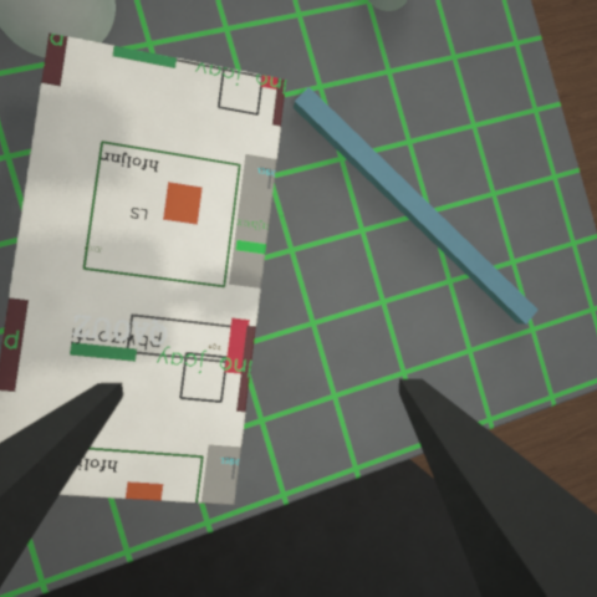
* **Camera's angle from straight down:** 9°
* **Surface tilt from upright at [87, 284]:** 90°
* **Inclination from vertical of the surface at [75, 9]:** 1°
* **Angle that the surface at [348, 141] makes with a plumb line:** 89°
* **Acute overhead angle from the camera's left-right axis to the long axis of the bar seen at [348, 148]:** 42°
